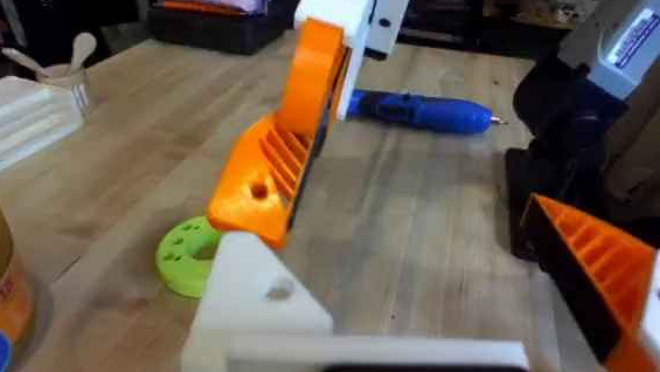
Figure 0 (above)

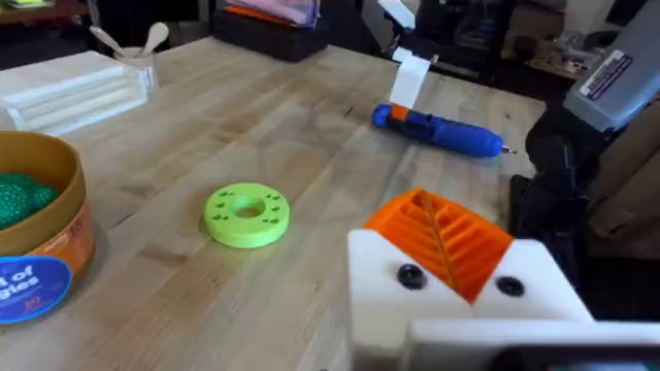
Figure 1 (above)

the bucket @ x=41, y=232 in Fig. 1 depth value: 0.259 metres
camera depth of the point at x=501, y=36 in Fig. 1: 1.449 metres
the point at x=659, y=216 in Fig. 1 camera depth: 1.010 metres
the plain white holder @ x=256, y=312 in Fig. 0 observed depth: 0.101 metres
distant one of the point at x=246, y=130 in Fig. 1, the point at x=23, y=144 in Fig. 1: the point at x=246, y=130 in Fig. 1
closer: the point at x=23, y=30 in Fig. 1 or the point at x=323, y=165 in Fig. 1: the point at x=323, y=165 in Fig. 1
